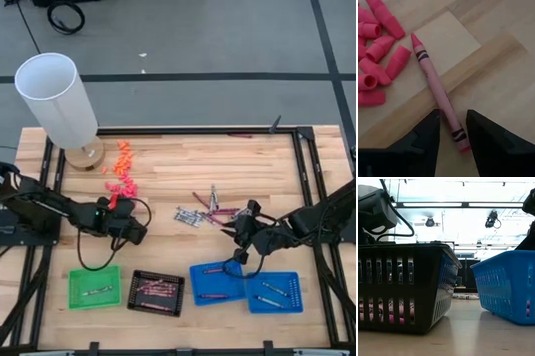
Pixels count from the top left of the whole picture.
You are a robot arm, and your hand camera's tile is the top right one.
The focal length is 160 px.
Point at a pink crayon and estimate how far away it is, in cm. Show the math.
Location: (436, 90)
Endpoints: (411, 34), (466, 151)
Size in the image = √((466 − 411)² + (151 − 34)²) = 129 px
Actual size ≈ 9.2 cm
Distance from the camera = focal length × actual size ÷ size in the image = 160 × 9.2 ÷ 129 = 11.4 cm
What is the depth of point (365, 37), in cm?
11.6
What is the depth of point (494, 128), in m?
0.076
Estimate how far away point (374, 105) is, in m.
0.110
